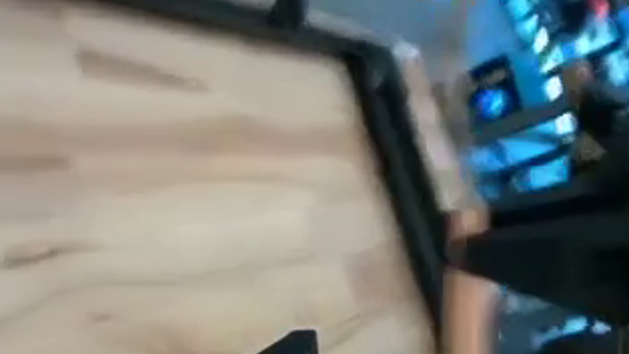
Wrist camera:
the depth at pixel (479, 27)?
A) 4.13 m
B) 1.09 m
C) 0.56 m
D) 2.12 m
A)

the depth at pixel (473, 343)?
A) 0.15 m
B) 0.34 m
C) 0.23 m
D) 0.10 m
C)

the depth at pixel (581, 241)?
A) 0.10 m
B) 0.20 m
B)

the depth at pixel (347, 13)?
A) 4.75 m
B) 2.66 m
B)

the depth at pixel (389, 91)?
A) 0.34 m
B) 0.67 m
B)

